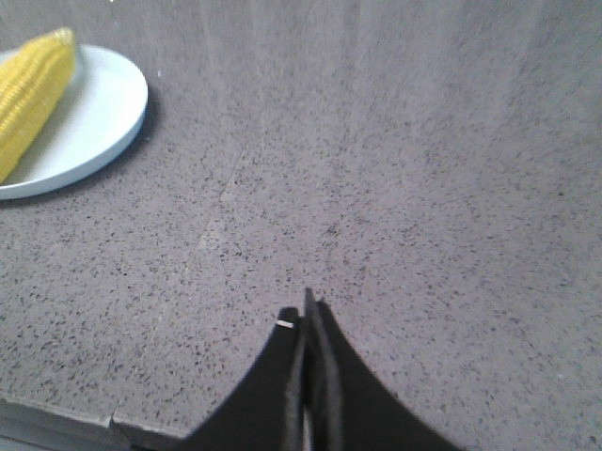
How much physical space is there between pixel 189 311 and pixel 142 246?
2.41 inches

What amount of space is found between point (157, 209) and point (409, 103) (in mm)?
234

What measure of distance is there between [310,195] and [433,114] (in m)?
0.145

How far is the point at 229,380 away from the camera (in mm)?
244

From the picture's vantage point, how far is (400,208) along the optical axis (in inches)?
12.83

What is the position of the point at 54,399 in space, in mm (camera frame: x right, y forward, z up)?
(-124, 237, -94)

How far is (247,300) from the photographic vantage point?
276 millimetres

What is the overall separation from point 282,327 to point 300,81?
1.197 feet

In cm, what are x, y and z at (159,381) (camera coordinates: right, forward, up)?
(-7.2, 24.3, -8.7)

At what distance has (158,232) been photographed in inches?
12.23

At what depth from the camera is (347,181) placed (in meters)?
0.343

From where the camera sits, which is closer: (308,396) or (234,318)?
(308,396)

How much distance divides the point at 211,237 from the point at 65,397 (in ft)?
0.397

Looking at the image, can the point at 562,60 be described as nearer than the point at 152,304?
No

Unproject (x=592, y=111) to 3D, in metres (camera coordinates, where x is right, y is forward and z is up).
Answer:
(0.253, 0.402, 0.089)

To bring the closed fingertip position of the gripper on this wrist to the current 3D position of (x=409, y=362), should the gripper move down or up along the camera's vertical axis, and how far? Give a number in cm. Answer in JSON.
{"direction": "down", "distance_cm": 4.8}

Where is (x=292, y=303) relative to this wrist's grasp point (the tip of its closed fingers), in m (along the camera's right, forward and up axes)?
(-0.007, 0.158, -0.021)

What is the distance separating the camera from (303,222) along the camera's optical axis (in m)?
0.316

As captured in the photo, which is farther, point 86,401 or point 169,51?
point 169,51

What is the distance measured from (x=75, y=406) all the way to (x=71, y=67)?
291 millimetres

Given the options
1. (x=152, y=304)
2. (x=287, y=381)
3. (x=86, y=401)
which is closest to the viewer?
(x=287, y=381)

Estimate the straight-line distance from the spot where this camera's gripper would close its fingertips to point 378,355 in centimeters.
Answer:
14.9

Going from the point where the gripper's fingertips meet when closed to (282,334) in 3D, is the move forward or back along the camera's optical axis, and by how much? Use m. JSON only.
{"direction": "back", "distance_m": 0.020}

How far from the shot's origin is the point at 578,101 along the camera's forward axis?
41.1 cm

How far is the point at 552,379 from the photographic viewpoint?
0.244 meters

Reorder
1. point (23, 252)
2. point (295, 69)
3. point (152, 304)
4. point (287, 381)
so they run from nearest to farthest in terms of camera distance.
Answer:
point (287, 381), point (152, 304), point (23, 252), point (295, 69)

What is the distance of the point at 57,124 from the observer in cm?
38.4
